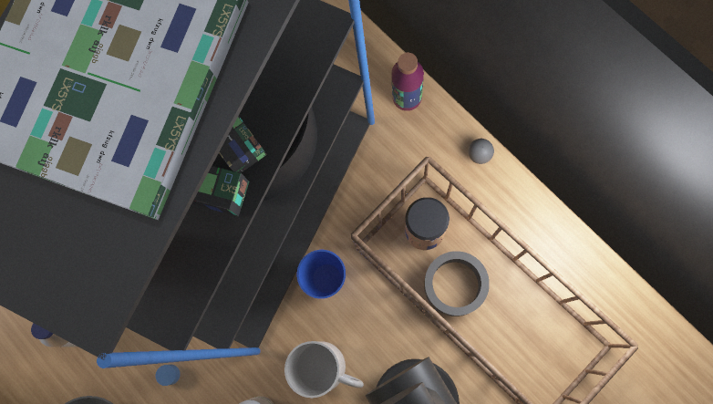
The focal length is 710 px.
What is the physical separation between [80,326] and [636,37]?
0.625 m

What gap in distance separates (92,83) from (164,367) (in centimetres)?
66.6

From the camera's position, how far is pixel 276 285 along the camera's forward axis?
1169 mm

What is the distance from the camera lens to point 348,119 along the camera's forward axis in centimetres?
121.7

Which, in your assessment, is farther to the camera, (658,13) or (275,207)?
(658,13)

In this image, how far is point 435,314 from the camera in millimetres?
1013

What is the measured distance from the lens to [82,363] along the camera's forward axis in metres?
1.174

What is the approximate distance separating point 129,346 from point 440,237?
0.547 metres

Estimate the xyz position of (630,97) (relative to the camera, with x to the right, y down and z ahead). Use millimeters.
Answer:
(336, -129, 870)

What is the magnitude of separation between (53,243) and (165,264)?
0.201 meters

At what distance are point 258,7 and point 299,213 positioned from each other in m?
0.603

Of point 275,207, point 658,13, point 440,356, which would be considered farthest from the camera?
point 658,13

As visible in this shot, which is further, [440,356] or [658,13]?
[658,13]

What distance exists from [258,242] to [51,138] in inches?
16.94

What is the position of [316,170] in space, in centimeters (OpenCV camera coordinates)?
(-5.6, -4.4, 99.7)

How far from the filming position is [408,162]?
1204 millimetres

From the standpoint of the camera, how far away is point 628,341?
0.990 m

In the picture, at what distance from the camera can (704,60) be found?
1.884 meters

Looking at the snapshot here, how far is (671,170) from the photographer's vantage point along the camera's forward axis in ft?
3.037

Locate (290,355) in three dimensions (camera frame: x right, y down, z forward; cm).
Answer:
(-9.7, 22.6, 104.4)

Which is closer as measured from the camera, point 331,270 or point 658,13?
point 331,270

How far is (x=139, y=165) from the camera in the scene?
0.573 m

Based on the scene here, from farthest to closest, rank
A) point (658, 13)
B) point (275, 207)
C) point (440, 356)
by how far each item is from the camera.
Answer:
point (658, 13)
point (440, 356)
point (275, 207)
